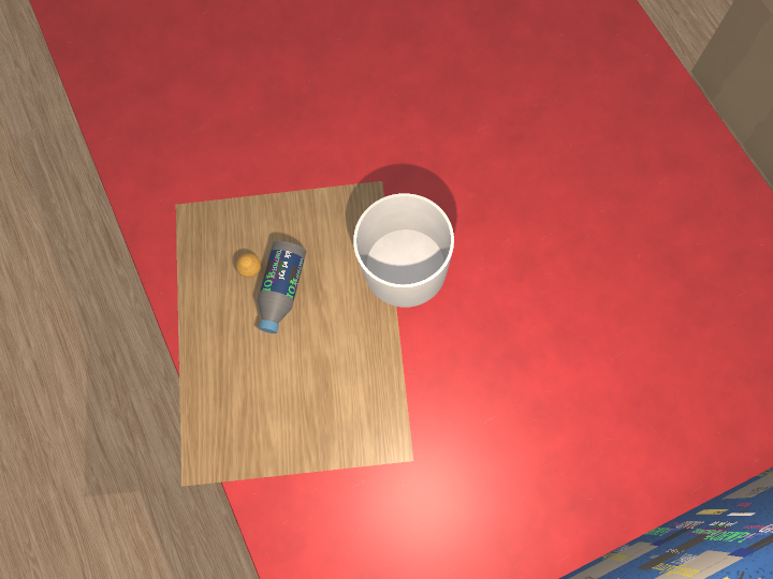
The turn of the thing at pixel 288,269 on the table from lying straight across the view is 78 degrees.
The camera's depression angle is 73 degrees.
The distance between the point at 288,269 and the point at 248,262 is 0.070 meters.
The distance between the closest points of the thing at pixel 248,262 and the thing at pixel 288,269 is 0.013 meters.
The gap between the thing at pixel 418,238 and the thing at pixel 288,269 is 0.091 meters.
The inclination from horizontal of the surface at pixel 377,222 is 87 degrees.
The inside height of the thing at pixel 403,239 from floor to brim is 0.119 meters.
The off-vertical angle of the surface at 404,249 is 90 degrees.
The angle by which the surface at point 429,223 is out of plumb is 3 degrees.
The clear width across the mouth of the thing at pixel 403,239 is 0.137 meters.
